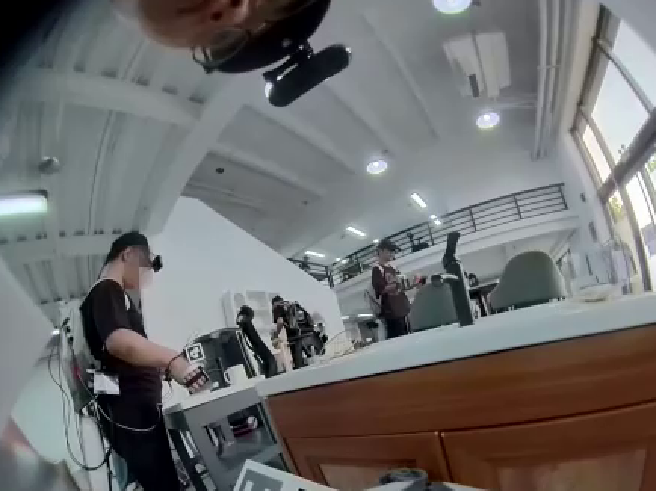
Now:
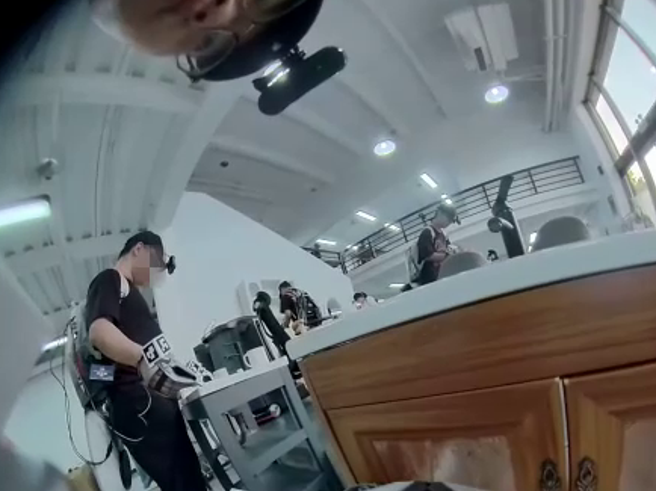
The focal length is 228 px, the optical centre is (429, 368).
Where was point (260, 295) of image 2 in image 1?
[244, 308]
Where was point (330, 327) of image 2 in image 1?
[292, 373]
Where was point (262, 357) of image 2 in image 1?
[241, 374]
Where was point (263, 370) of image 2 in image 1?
[242, 388]
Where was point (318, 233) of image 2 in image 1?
[307, 245]
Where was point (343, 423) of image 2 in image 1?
[299, 449]
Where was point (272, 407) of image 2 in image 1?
[250, 419]
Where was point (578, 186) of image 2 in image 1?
[561, 212]
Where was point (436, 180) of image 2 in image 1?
[425, 200]
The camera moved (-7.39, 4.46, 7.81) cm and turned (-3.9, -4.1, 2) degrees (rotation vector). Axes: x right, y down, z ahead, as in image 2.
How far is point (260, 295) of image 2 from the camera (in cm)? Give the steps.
Match in image 1: (244, 308)
Lens distortion: too large to triangulate
Depth ~ 169.5 cm
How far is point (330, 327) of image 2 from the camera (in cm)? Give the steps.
Match in image 1: (292, 373)
Lens distortion: too large to triangulate
Depth ~ 23.6 cm
